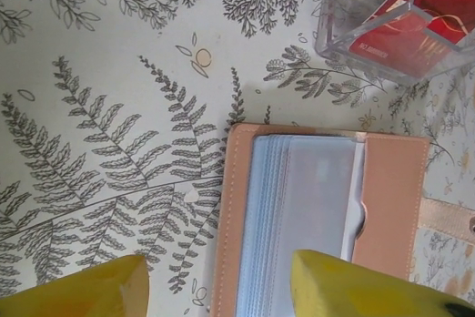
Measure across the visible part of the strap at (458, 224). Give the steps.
Real size ≈ 2.0 cm
Edge pixels: (455, 237), (464, 207)
Size in the image = sqrt((464 - 455)^2 + (237 - 207)^2) = 31 px
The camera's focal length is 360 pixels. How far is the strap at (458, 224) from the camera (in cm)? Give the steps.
Distance = focal length * real size / size in the image = 360 * 2.0 / 31 = 23.2 cm
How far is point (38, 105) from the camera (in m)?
0.112
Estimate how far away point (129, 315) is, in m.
0.076
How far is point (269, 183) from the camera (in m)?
0.161
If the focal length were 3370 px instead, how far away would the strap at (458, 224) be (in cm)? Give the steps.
Distance = focal length * real size / size in the image = 3370 * 2.0 / 31 = 217.4 cm
